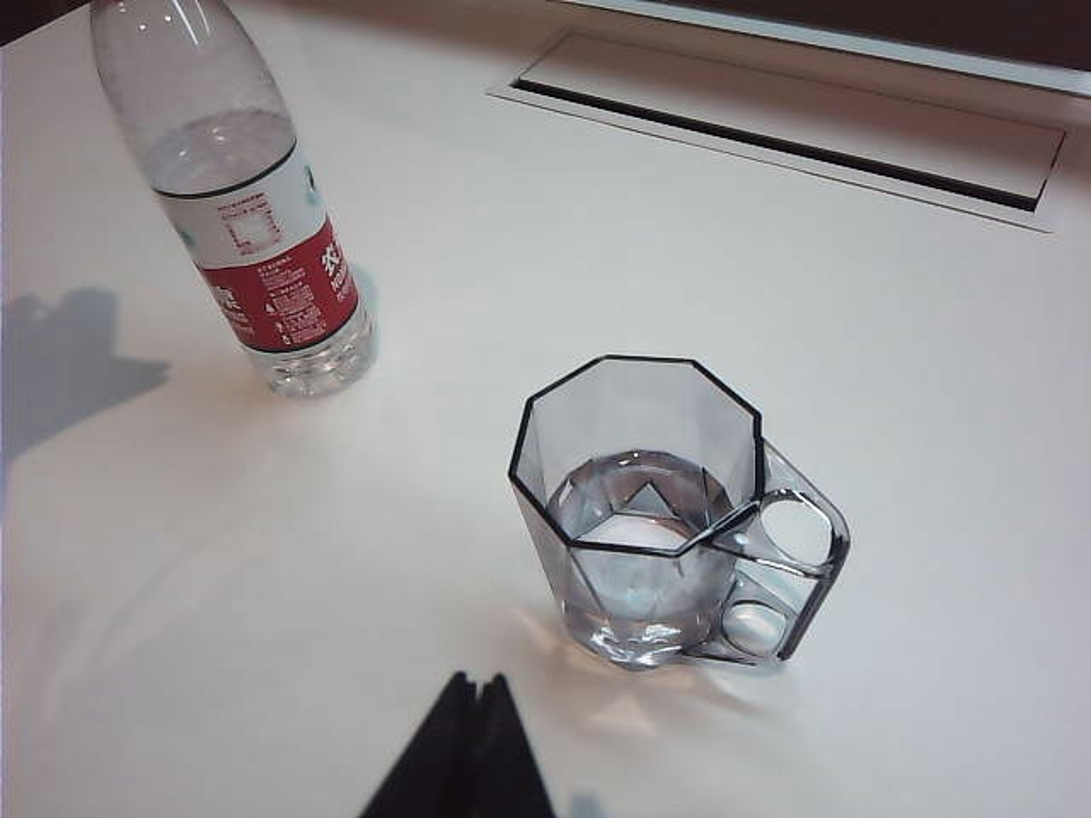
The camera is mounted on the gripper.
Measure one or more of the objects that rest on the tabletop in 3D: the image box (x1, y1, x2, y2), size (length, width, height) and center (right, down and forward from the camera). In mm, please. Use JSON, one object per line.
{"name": "clear plastic mug", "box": [508, 356, 849, 670], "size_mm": [104, 74, 101], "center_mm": [47, 46, 275]}

